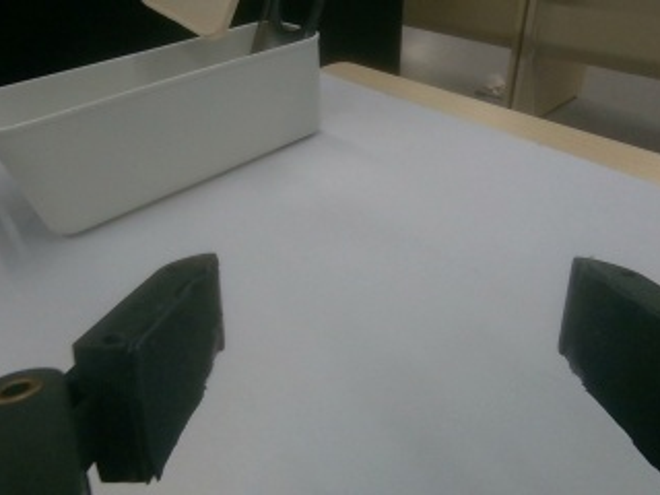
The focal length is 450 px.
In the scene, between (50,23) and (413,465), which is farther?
(50,23)

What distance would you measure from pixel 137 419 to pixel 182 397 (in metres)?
0.013

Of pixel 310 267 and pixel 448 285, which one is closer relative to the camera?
pixel 448 285

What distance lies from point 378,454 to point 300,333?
3.35 inches

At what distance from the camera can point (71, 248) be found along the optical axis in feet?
1.131

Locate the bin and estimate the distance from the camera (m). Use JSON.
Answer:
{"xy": [149, 114], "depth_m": 0.343}

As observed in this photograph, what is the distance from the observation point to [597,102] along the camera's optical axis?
2.025 m

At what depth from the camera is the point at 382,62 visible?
139.1 centimetres

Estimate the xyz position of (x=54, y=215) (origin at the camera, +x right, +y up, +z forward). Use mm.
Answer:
(-203, 24, 340)

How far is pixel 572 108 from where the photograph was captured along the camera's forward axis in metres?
2.000

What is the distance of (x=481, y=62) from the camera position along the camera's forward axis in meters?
2.412

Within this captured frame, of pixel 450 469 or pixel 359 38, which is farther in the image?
pixel 359 38

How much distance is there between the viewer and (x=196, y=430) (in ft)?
0.731

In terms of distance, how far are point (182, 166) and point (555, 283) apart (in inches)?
11.75

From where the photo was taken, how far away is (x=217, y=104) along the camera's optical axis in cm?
37.2

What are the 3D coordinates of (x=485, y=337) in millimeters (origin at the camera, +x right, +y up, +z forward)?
(88, -50, 248)

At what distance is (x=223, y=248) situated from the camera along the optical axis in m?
0.331

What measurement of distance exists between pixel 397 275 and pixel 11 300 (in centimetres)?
25.7
